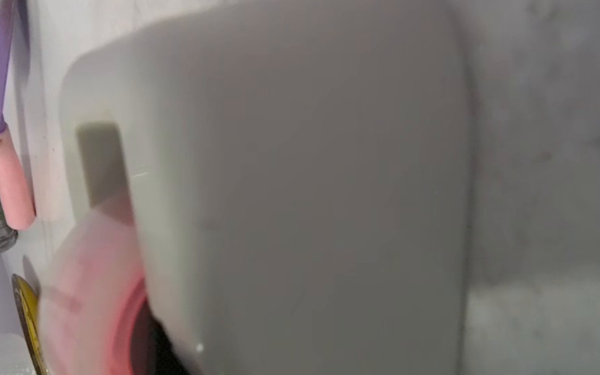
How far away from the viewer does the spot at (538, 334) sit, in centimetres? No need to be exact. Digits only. 8
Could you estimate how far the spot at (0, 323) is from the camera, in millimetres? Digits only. 722
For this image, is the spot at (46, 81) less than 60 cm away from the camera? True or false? True
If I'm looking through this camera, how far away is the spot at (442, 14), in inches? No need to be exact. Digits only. 3
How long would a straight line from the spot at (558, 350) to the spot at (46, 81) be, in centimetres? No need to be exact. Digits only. 29
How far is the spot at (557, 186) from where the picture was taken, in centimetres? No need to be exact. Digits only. 8
